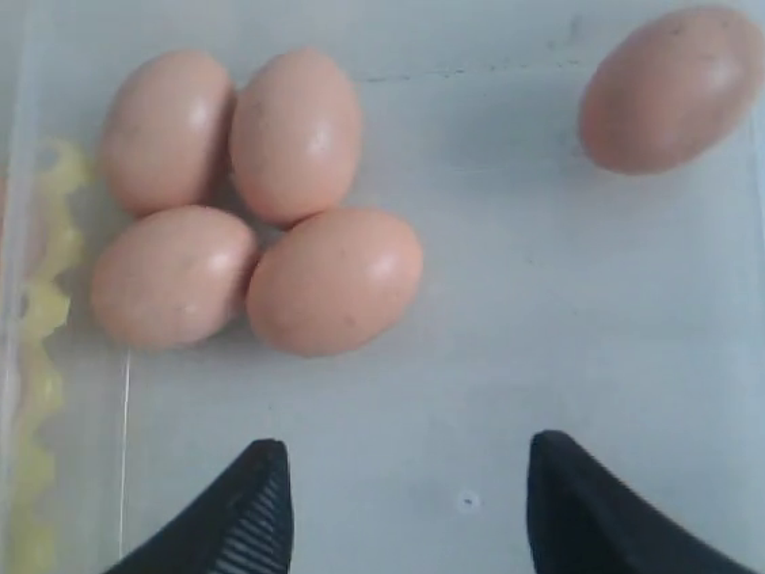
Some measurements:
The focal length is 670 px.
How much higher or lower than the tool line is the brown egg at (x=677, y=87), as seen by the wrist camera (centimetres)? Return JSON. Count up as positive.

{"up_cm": 6.3}

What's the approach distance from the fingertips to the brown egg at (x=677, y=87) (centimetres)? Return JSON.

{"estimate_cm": 9.5}

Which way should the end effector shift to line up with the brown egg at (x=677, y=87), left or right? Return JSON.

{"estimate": "right"}

